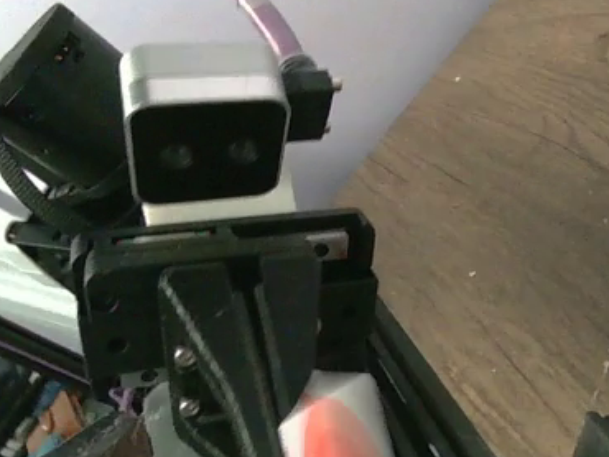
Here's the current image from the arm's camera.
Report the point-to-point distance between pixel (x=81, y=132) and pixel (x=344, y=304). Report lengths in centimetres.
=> Roughly 12.3cm.
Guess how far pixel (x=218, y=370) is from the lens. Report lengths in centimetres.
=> Roughly 17.5cm.
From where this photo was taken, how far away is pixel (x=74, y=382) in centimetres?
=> Roughly 79.8cm.
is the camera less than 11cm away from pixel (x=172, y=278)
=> No.
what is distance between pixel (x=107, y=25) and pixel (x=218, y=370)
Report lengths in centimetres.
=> Roughly 57.6cm.
